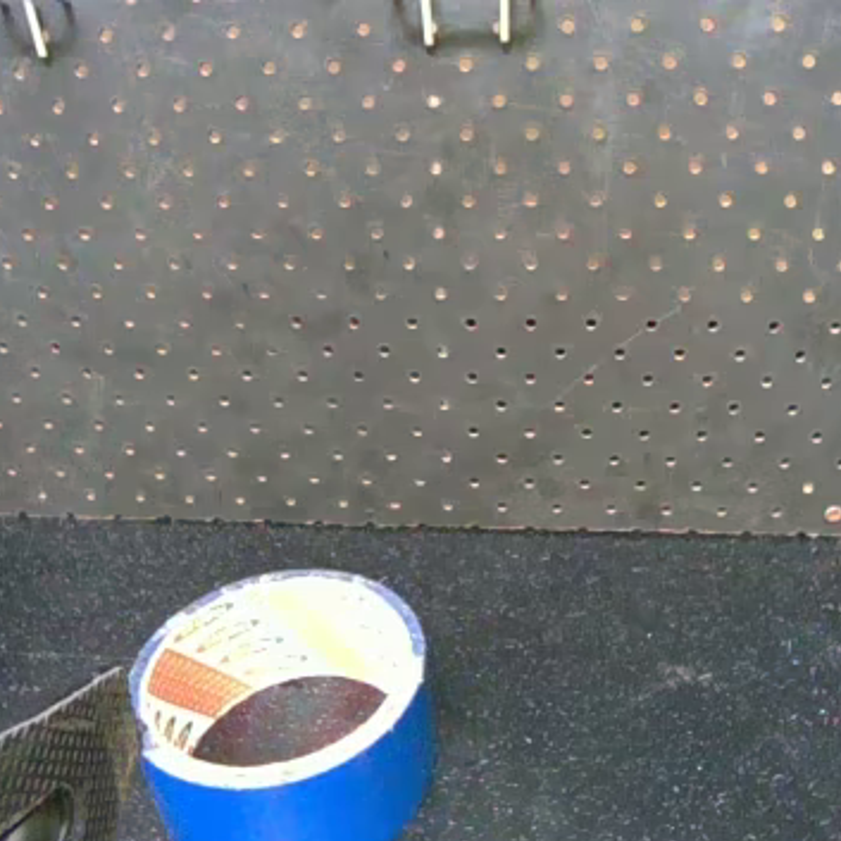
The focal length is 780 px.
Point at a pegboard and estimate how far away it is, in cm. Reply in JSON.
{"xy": [701, 265], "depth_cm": 32.2}
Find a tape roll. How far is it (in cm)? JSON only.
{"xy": [277, 692], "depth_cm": 29.6}
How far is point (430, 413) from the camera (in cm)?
36.0
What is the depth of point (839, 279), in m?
0.321
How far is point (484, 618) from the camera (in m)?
0.331
